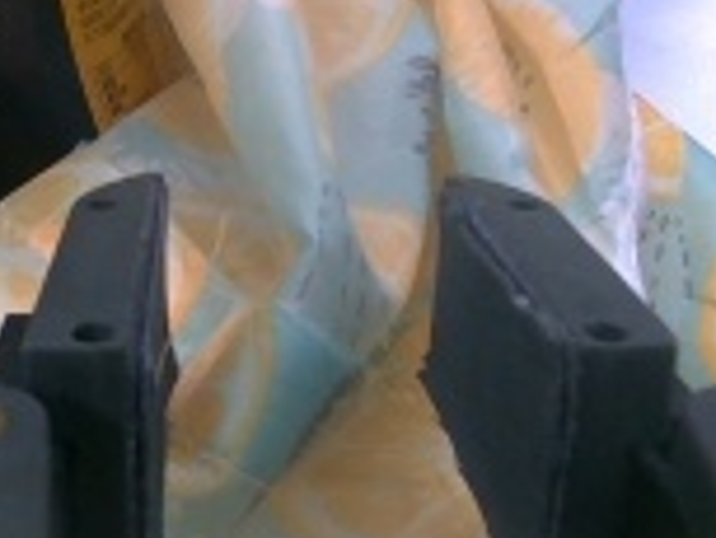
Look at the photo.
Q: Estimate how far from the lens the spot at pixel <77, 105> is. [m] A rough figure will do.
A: Maybe 0.14 metres.
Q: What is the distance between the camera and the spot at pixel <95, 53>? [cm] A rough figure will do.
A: It's about 14 centimetres away.
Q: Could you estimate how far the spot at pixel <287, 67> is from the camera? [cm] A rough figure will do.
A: 13 centimetres or so.
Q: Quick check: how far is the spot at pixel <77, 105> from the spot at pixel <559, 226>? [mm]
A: Straight line: 79 millimetres.
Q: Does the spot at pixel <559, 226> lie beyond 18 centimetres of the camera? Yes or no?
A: no
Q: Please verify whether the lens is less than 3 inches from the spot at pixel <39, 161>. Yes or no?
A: no
